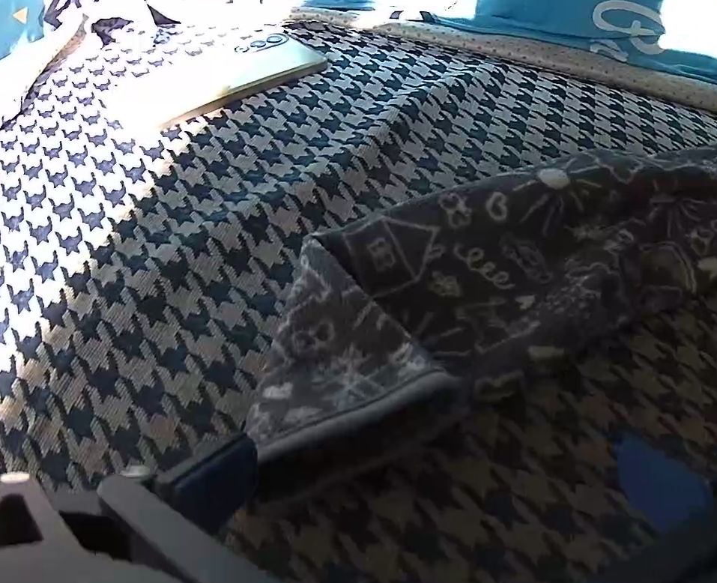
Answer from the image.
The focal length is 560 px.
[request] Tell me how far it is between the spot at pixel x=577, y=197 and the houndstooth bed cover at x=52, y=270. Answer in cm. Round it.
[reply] 28 cm
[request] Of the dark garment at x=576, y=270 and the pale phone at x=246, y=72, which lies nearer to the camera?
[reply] The dark garment
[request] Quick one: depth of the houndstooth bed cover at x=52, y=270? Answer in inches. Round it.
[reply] 10 in
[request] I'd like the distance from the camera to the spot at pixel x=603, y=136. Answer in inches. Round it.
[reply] 14 in
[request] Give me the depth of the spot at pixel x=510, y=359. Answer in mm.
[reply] 227 mm
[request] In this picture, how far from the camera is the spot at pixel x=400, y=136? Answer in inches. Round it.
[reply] 14 in
